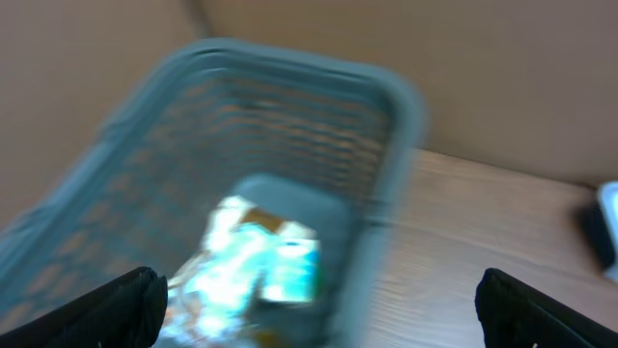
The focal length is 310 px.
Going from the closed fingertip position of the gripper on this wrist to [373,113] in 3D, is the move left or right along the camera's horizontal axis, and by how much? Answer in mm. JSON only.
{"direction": "right", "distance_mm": 70}

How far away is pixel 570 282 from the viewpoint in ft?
1.530

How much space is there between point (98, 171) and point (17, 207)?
7.98 inches

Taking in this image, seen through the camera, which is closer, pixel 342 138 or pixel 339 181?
pixel 342 138

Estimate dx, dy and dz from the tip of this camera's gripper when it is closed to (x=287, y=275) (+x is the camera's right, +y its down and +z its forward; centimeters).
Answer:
(-2.6, 8.3, 26.8)

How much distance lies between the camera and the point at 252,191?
0.565 m

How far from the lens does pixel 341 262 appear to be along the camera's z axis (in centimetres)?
48.3

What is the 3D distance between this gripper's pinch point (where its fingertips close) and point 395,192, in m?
0.179

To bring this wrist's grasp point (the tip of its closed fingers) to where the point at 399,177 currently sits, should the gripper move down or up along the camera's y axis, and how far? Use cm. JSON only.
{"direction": "up", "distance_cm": 3.2}

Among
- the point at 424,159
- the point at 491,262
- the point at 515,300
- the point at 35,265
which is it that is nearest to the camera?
the point at 515,300

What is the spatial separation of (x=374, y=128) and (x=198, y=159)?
0.874ft

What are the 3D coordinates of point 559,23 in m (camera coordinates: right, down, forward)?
(0.289, -0.175, 0.360)

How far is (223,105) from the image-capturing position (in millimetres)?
451

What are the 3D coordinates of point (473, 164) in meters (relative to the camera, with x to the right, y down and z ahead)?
(0.308, -0.019, 0.588)

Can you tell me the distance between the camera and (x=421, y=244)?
0.516 m

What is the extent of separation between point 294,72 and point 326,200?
0.249 m

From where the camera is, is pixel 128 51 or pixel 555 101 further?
pixel 128 51

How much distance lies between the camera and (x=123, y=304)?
0.077m

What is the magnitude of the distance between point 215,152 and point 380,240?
339mm

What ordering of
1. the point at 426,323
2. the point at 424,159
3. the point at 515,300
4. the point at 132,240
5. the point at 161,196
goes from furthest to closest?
the point at 424,159, the point at 426,323, the point at 161,196, the point at 132,240, the point at 515,300

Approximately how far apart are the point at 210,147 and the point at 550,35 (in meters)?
0.473

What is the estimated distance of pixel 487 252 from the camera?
0.500 metres

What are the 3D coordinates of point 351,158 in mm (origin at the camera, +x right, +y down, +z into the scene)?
(55, -23, 423)

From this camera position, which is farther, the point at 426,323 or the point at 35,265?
the point at 426,323

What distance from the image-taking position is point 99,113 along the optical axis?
0.495 meters

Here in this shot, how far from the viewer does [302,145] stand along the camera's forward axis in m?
0.466

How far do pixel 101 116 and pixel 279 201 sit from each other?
1.043 feet
